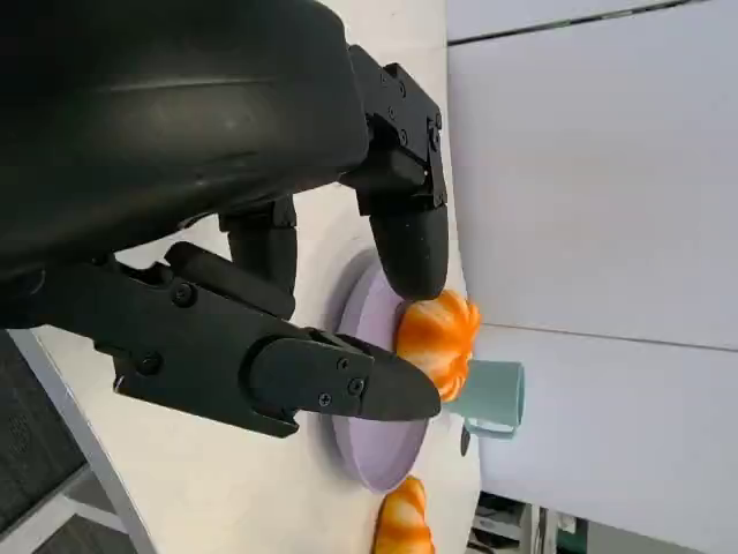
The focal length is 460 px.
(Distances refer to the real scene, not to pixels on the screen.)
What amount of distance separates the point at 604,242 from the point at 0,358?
1010mm

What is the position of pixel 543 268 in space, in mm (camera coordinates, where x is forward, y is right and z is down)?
(636, 236, -15)

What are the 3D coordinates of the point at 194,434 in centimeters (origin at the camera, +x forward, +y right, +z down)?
(21.6, -8.7, 7.5)

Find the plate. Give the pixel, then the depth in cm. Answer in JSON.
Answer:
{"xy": [367, 443], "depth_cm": 38.4}

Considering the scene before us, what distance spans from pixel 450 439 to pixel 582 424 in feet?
0.748

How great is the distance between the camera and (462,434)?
734 millimetres

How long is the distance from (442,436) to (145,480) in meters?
0.488

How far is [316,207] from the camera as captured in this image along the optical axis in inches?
12.36

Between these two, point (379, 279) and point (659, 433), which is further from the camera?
point (659, 433)

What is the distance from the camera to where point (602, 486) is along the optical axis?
0.756 meters

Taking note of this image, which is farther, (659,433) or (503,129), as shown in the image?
(659,433)

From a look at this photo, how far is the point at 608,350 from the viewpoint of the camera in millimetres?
641

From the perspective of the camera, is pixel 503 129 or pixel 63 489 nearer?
pixel 503 129

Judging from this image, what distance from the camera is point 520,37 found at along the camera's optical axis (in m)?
0.527

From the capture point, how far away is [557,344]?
0.679m

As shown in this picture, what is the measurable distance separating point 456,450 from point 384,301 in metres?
0.402

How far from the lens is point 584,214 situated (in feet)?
1.894

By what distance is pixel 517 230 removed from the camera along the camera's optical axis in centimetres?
63.1
